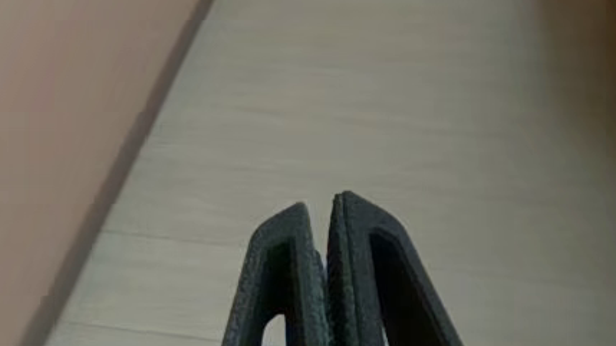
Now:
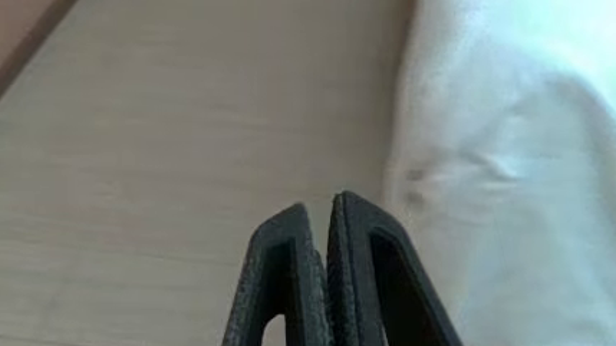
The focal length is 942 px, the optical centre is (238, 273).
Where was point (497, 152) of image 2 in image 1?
out of view
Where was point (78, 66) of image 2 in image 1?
[234, 68]
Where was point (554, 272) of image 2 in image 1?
out of view
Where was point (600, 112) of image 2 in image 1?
out of view
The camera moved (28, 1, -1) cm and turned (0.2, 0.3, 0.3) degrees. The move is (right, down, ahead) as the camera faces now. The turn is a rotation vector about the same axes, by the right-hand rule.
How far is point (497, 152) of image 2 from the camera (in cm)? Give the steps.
In image 1: out of view, so can't triangulate
Depth ~ 57.5 cm
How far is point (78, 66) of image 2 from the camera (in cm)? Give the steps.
In image 1: (234, 68)
Lens distortion: small
Corrected for the turn = (234, 68) rotated by (-0.2, -0.3, -0.3) degrees = (228, 71)
Shift in x = 228 - 78 = 150 px
Pixels from centre = 228 - 238 = -10 px
Depth = (focal length * move right - pixels from centre * move ahead) / shift = (942 * 28 - (-10) * (-1)) / 150 = (26376 - 10) / 150 = 26366 / 150 = 175.8 cm
